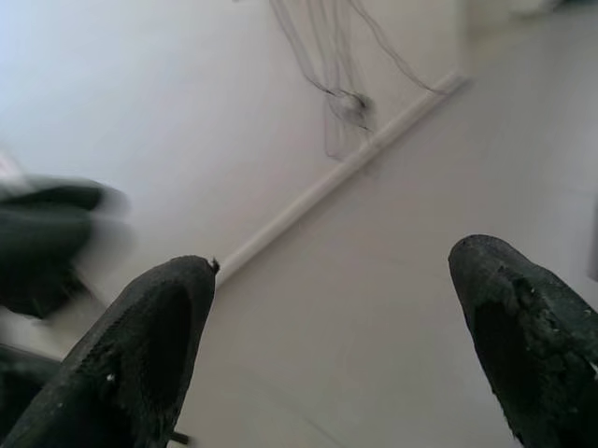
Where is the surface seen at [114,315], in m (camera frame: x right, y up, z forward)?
(-0.034, -0.017, 0.069)

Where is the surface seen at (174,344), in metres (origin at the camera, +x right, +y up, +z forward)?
(-0.026, -0.025, 0.077)

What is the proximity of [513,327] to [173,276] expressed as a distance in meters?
0.068

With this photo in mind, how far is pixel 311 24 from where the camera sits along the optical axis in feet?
3.954

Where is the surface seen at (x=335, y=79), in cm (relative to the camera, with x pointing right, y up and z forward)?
(11.9, 50.4, 134.2)

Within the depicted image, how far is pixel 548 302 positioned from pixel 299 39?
4.171 ft

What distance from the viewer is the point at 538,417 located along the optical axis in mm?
66

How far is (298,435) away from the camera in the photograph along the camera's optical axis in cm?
81.1

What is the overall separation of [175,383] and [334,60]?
1.379 meters

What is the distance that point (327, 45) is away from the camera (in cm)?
127.2

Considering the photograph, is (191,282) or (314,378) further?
(314,378)

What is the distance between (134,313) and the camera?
0.226 ft

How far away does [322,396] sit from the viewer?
849 mm

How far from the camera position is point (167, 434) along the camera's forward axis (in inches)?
2.97

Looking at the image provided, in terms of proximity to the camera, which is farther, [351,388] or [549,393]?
[351,388]

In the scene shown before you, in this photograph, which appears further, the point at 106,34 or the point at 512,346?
the point at 106,34

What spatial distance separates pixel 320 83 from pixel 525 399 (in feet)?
4.352

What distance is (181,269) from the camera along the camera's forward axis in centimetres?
8.6

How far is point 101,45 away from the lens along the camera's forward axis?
0.859 metres

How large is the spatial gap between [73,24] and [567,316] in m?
1.040
